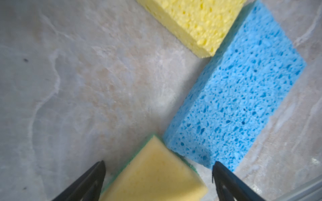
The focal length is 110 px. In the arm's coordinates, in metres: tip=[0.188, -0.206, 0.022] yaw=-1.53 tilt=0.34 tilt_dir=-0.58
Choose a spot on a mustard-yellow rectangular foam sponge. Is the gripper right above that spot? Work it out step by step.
Mustard-yellow rectangular foam sponge: pixel (151, 179)
Spot straight below the gripper: (158, 166)
Gap right in the image ~ -0.008 m
Gap up in the image ~ -0.003 m
Image right, in the arm's axes = (cos(yaw), sin(yaw)) = (cos(-1.53), sin(-1.53)) = (0.041, -0.999)
Image up, in the arm's axes = (-sin(yaw), cos(yaw)) = (0.999, 0.041)
Move = gap right * image right + gap up * image up = -0.008 * (0.041, -0.999) + (-0.003) * (0.999, 0.041) = (-0.003, 0.008) m
New position = tip + move = (0.188, -0.206) + (-0.003, 0.008) = (0.185, -0.198) m
Length of the move = sqrt((-0.003)**2 + 0.008**2) = 0.009 m
Lined up (within 0.02 m)? 0.009 < 0.02, so yes
